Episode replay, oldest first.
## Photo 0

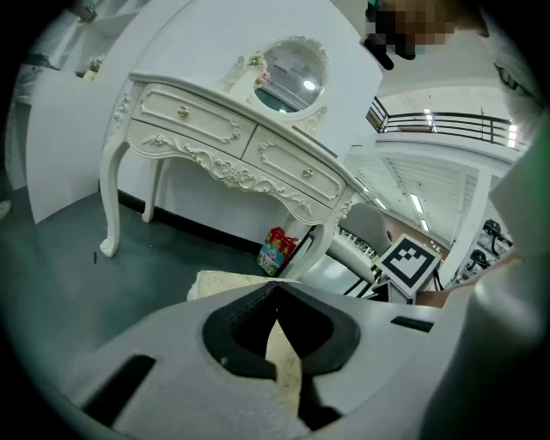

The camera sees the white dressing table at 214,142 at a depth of 32.3 cm.
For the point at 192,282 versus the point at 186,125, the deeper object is the point at 192,282.
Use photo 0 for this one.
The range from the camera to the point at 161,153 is 28.2 cm.
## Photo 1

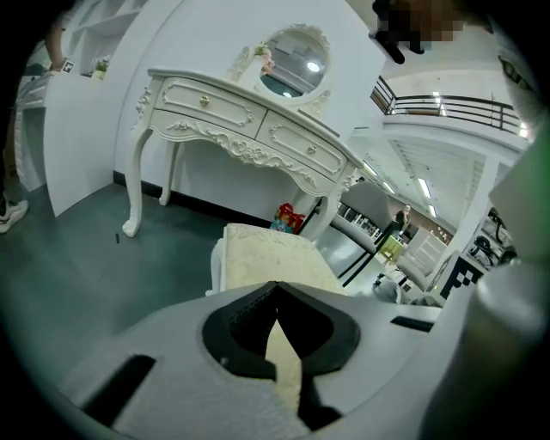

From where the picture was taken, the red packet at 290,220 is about 86.2 cm away.
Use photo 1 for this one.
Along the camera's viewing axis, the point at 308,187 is 52.2 cm out.
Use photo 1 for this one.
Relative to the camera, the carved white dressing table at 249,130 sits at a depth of 39.7 cm.
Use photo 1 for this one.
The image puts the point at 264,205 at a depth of 100.9 cm.
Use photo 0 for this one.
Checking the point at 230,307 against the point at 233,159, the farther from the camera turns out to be the point at 233,159.
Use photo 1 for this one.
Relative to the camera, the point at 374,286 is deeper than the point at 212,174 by 36.9 cm.
